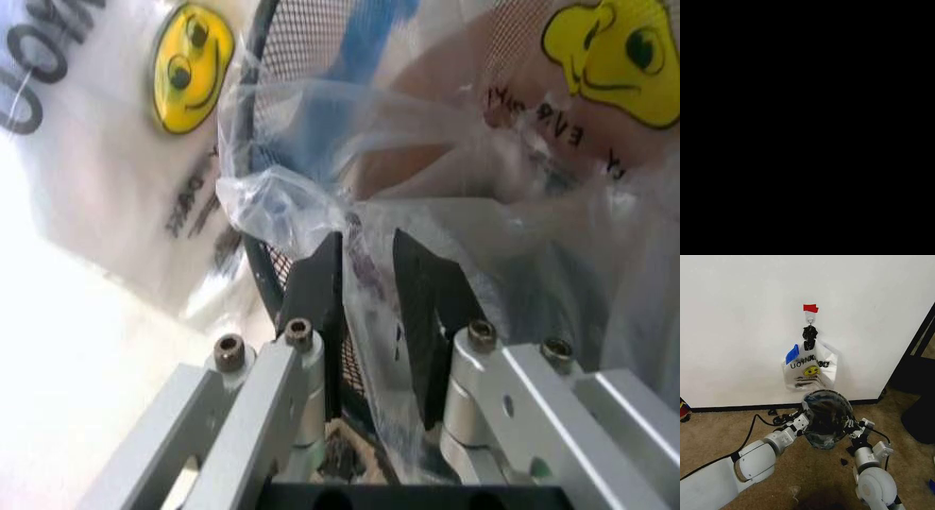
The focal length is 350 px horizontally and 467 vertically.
Tell me the distance between the surface at (104,317) and the surface at (63,158). No need to be exact. Reply in plain English.

The distance of the surface at (104,317) from the surface at (63,158) is about 13 cm.

Which one is farther, camera-wise: the surface at (235,308) or the surface at (63,158)? Reply in plain English.

Comparing the surface at (235,308) with the surface at (63,158), the object at greater depth is the surface at (235,308).

How far away from the viewer does the surface at (114,248) sit? No need to be exact. Reply in plain English.

The distance from the camera to the surface at (114,248) is 29 cm.

Estimate how far the surface at (114,140) lies from the surface at (235,308) in the physical scene. No need to be exact. Reply in plain English.

In the real scene, the surface at (235,308) and the surface at (114,140) are separated by 18 cm, point to point.

In this picture, how far from the camera is the surface at (201,146)? No need to be exact. Reply in plain English.

The range from the camera to the surface at (201,146) is 33 cm.

Find the real distance, not the image one, between the surface at (114,248) and the surface at (94,380). No need to be exact. Reply in plain English.

Measured in 3D, the distance from the surface at (114,248) to the surface at (94,380) is 11 cm.

